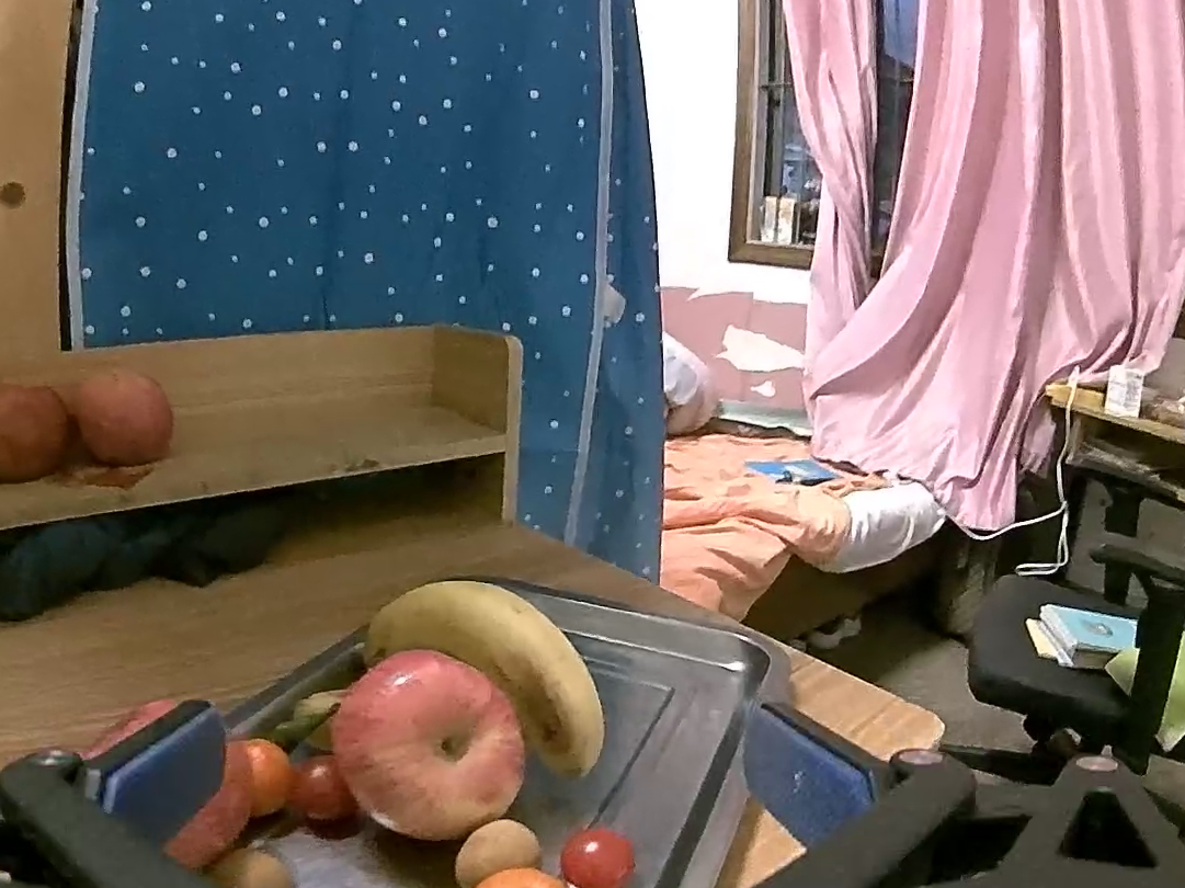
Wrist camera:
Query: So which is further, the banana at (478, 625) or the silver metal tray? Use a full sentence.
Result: Of the banana at (478, 625) and the silver metal tray, the one with the larger depth is the silver metal tray.
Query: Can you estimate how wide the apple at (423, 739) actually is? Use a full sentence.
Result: To grasp the apple at (423, 739), the gripper must open about 6.3 centimetres.
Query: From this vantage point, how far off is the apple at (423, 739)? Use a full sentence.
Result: From the viewpoint of this photo, the apple at (423, 739) is 26.3 centimetres away.
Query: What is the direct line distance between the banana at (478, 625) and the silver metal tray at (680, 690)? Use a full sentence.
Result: The distance from the banana at (478, 625) to the silver metal tray at (680, 690) is 12.4 centimetres.
